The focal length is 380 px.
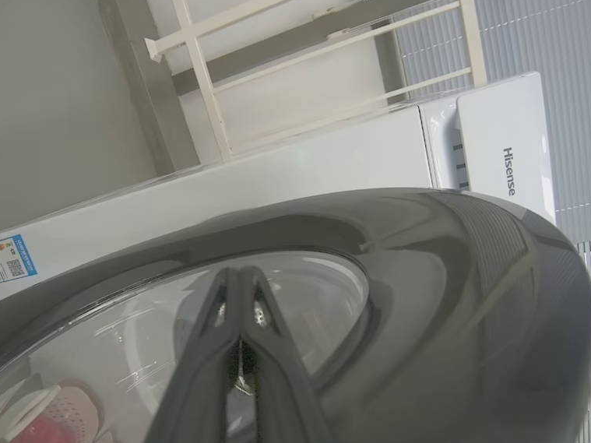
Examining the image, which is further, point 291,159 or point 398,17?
point 398,17

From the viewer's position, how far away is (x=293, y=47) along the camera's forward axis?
42.26 inches

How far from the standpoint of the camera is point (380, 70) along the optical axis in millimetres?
1087

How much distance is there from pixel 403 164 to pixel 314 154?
0.091 meters

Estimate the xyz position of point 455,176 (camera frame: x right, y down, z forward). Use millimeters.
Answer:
(162, -45, 415)

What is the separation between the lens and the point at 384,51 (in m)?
1.071

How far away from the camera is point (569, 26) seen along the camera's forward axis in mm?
1100

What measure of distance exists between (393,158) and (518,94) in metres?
0.124

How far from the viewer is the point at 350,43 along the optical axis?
1.065 m

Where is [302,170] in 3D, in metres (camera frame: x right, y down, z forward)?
(0.007, -0.052, 0.409)

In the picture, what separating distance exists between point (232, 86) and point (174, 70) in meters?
0.196

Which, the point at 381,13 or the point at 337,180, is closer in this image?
the point at 337,180

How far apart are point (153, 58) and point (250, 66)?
0.274 m

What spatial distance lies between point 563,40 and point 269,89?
79.2 centimetres

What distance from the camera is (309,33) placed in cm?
105.9

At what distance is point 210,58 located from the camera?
109.4 centimetres

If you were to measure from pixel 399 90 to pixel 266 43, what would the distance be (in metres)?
0.386

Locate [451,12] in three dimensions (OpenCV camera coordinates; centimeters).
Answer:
(38.9, -52.5, 102.8)

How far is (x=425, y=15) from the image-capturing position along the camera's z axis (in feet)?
3.348

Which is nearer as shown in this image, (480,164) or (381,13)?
(480,164)

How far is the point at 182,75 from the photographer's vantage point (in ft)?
3.641
